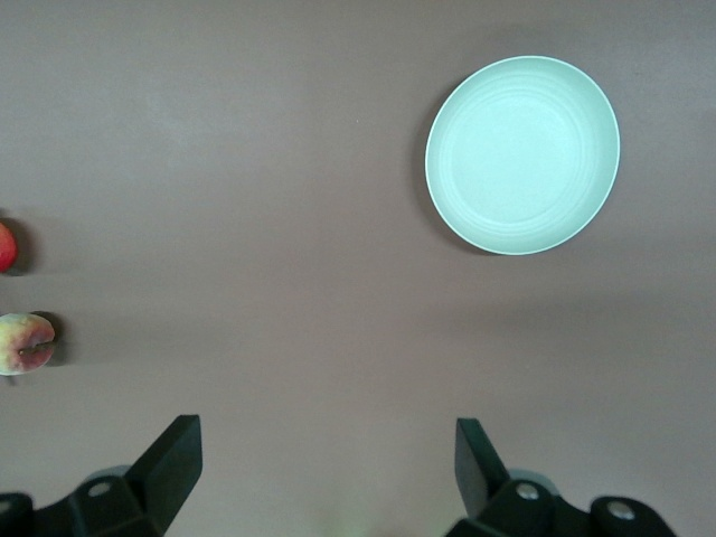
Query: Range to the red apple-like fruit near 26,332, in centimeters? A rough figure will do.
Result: The red apple-like fruit near 26,332 sits about 55 centimeters away.
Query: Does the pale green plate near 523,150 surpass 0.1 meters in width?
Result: Yes.
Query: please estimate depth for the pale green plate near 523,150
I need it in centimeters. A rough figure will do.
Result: 51 centimeters or so.
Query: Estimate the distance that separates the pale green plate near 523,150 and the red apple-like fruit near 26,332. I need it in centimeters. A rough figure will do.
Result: About 66 centimeters.
